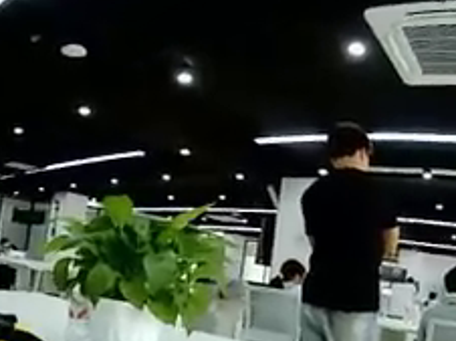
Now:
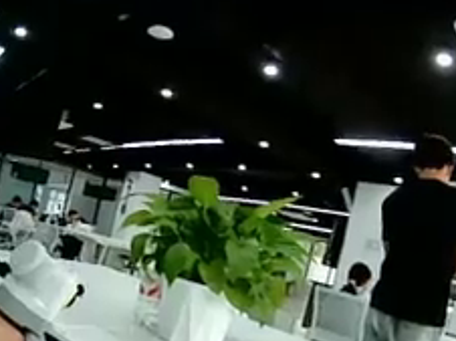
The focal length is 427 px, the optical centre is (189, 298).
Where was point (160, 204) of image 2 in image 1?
[77, 228]
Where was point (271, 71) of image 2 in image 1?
[185, 79]
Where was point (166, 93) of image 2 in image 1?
[84, 111]
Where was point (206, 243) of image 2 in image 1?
[126, 260]
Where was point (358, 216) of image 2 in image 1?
[285, 212]
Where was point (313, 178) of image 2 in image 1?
[237, 180]
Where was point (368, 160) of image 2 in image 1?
[290, 155]
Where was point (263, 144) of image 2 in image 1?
[184, 151]
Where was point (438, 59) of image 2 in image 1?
[351, 49]
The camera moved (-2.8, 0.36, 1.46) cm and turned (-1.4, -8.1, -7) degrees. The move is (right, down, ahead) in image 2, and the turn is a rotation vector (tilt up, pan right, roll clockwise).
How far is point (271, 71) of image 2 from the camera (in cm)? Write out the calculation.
Match in image 1: (185, 79)
Lens distortion: too large to triangulate
Estimated depth ≈ 361.6 cm
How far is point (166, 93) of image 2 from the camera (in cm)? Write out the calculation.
Match in image 1: (84, 111)
Lens distortion: too large to triangulate
Estimated depth ≈ 463.4 cm
